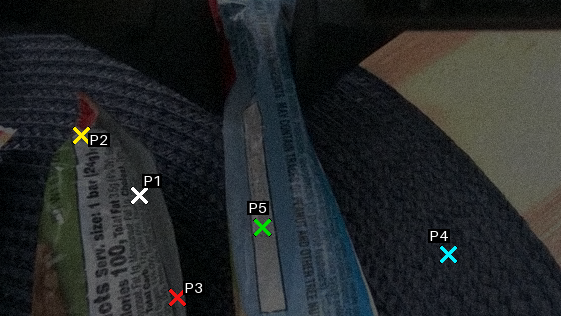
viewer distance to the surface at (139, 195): 83 millimeters
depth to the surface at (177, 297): 80 millimeters
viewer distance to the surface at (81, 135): 82 millimeters
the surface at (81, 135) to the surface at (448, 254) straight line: 101 millimeters
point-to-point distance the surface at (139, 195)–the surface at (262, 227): 33 millimeters
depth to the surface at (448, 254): 88 millimeters
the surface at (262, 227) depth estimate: 76 millimeters
